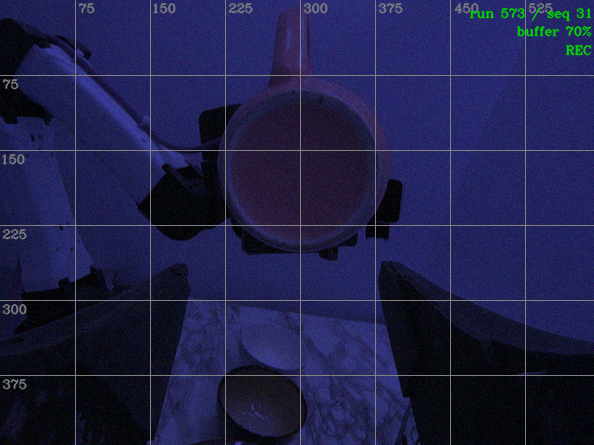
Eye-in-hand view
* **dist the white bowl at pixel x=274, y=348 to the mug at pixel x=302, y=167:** 56.6 cm
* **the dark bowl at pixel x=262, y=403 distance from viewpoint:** 52.0 cm
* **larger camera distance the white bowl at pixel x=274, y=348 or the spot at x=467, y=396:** The white bowl at pixel x=274, y=348
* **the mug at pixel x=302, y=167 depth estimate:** 12.8 cm
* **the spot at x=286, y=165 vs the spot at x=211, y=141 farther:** The spot at x=211, y=141
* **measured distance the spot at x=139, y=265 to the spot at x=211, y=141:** 50.6 cm
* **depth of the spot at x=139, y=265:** 76.1 cm
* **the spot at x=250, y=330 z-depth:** 62.7 cm
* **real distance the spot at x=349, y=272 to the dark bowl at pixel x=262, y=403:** 47.2 cm
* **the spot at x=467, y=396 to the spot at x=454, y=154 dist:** 92.4 cm
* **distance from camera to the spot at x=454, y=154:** 90.4 cm
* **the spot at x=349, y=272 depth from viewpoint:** 93.5 cm
